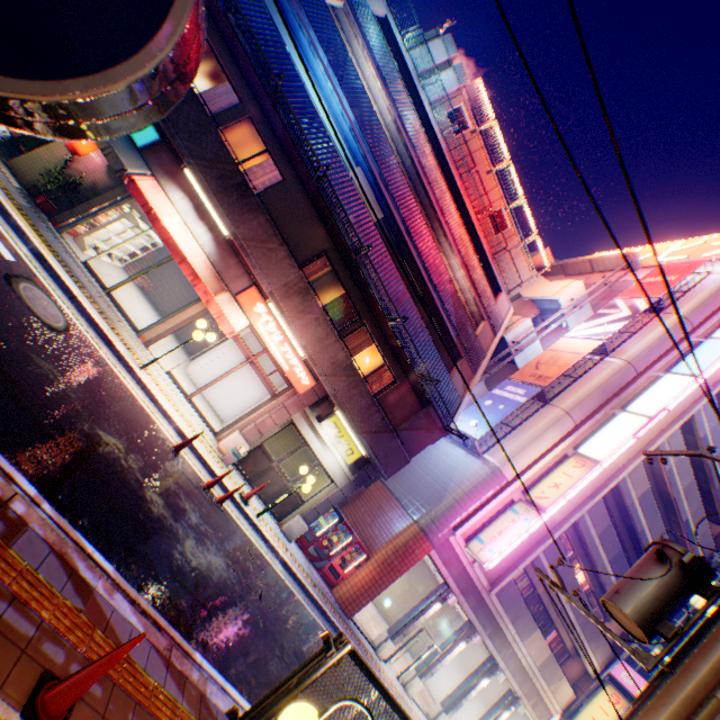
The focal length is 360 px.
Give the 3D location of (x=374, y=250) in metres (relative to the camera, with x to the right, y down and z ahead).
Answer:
(0.50, -3.93, 12.89)

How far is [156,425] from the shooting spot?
366 inches

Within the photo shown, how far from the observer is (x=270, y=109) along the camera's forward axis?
11156 mm

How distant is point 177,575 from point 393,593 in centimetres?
2256

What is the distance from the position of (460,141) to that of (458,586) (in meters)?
23.2

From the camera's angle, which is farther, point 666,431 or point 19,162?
point 666,431

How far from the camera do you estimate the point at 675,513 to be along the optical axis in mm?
21734

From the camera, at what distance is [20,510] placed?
12.8 ft

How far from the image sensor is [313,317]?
11859 millimetres

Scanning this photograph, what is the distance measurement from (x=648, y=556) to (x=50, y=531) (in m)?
9.11

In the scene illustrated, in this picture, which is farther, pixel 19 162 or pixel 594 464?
pixel 594 464

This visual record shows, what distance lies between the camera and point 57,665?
328 cm

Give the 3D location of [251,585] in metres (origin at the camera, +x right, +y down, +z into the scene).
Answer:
(-2.62, 5.44, 8.69)

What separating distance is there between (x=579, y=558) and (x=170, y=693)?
2334 cm

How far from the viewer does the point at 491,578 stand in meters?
17.0

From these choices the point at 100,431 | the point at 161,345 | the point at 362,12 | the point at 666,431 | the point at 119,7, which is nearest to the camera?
the point at 119,7

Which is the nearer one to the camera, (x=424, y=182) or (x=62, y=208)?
(x=62, y=208)

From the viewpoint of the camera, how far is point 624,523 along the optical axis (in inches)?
840

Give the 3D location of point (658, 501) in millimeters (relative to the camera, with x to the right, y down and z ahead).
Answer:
(18486, 8738, 22281)

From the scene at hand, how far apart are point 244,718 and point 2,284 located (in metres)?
8.06

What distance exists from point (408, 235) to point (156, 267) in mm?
9420

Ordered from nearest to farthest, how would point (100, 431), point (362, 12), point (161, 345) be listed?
point (100, 431) → point (161, 345) → point (362, 12)

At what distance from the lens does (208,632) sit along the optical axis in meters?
6.02
